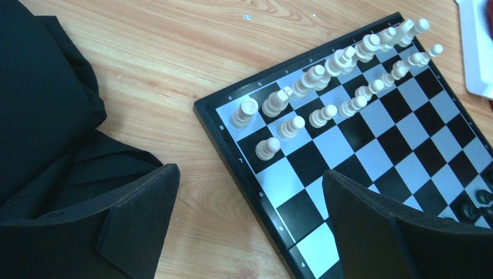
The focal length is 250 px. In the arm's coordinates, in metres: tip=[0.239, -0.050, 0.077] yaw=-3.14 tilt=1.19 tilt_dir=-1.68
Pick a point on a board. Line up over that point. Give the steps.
Board: pixel (410, 148)
Going straight down, the gripper lands at: (228, 187)
Offset right in the image ≈ 0.181 m
Offset up in the image ≈ 0.046 m
Image right, in the arm's axes = (cos(yaw), sin(yaw)) = (cos(-3.14), sin(-3.14)) = (-1.000, -0.002)
Image up, in the arm's axes = (-sin(yaw), cos(yaw)) = (0.002, -1.000)
Move = offset right × image right + offset up × image up = 0.181 × (-1.000, -0.002) + 0.046 × (0.002, -1.000) = (-0.181, -0.046) m
New position = tip + move = (0.239, -0.050) + (-0.181, -0.046) = (0.058, -0.096) m
Length of the move = √((-0.181)² + (-0.046)²) = 0.187 m
Lined up to begin with (within 0.02 m)? 0.187 ≥ 0.02, so no
